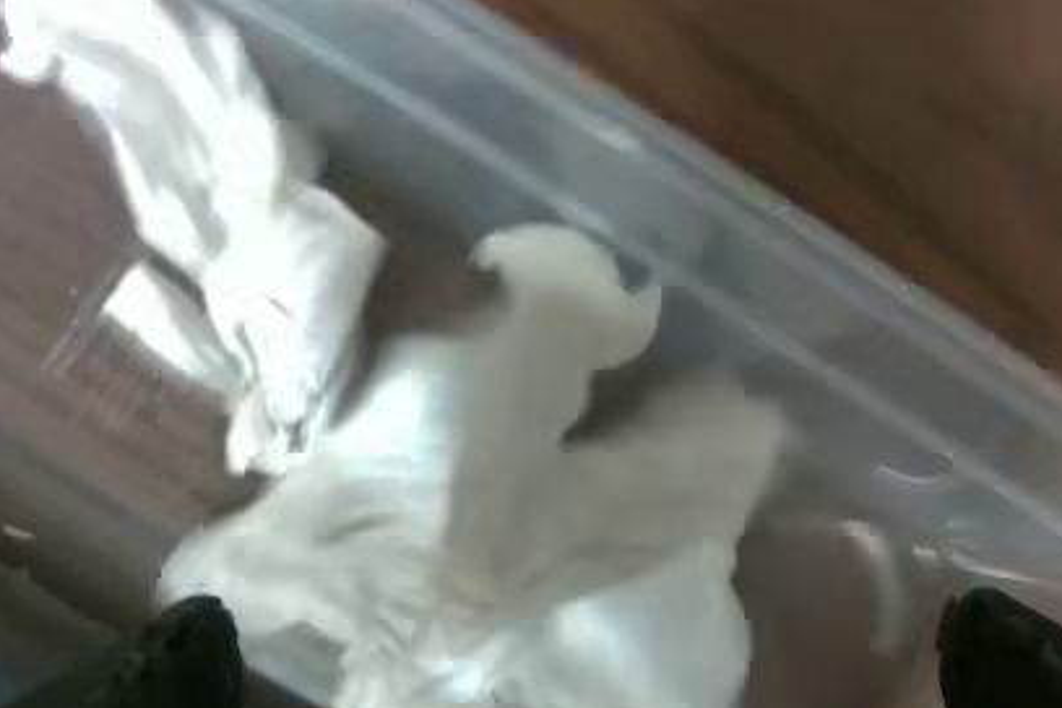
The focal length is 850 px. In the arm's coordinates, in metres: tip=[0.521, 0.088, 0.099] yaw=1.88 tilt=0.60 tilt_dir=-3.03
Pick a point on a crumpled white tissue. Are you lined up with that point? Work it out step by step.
Crumpled white tissue: at (503, 495)
Going straight down, the gripper lands at: (532, 565)
Gap right in the image ≈ -0.006 m
Gap up in the image ≈ 0.014 m
Image right, in the arm's axes = (cos(yaw), sin(yaw)) = (cos(1.88), sin(1.88)) = (-0.304, 0.953)
Image up, in the arm's axes = (-sin(yaw), cos(yaw)) = (-0.953, -0.304)
Move = gap right * image right + gap up * image up = -0.006 * (-0.304, 0.953) + 0.014 * (-0.953, -0.304) = (-0.012, -0.010) m
Goal = tip + move = (0.521, 0.088) + (-0.012, -0.010) = (0.509, 0.078) m
Length of the move = sqrt((-0.012)^2 + (-0.010)^2) = 0.016 m
Lined up (within 0.02 m)? 0.016 < 0.02, so yes
